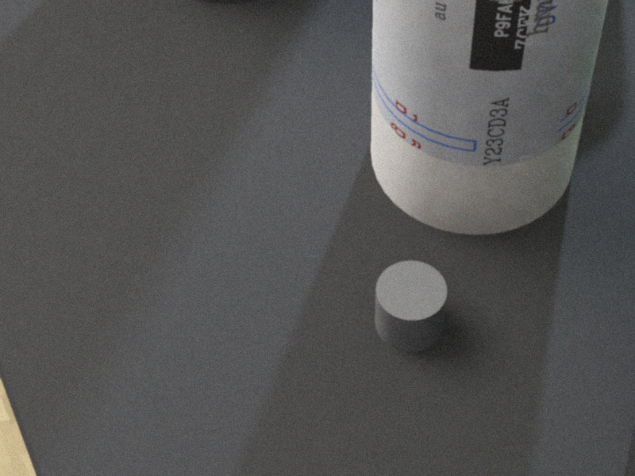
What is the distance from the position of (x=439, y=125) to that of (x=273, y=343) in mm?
94

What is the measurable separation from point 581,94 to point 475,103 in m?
0.04

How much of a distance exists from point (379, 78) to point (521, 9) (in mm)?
75

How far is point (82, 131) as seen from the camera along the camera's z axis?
53.6cm

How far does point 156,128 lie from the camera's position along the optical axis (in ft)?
1.76

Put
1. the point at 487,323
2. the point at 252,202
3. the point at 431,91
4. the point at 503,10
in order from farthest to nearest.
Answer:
the point at 252,202 → the point at 487,323 → the point at 431,91 → the point at 503,10

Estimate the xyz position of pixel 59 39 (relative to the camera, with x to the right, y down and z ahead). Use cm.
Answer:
(-10.5, -8.0, 56.4)

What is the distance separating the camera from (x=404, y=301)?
46.4cm

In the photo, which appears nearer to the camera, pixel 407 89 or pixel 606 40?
pixel 407 89

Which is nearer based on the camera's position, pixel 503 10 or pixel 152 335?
pixel 503 10

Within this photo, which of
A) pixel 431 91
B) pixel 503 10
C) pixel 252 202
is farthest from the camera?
pixel 252 202

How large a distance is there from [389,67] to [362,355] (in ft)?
0.32

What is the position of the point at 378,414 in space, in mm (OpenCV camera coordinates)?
(20, 59, 463)

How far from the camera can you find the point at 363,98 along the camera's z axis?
54.2 cm

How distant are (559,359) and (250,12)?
0.20m

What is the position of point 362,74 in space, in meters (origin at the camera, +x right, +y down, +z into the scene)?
(0.018, -0.064, 0.549)

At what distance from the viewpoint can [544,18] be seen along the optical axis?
1.363 feet

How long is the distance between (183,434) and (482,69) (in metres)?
0.15

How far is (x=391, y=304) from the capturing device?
1.520 ft

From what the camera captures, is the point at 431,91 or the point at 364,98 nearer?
the point at 431,91

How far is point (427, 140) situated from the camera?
468mm

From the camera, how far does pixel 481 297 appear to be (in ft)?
1.60

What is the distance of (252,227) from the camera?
0.51 meters
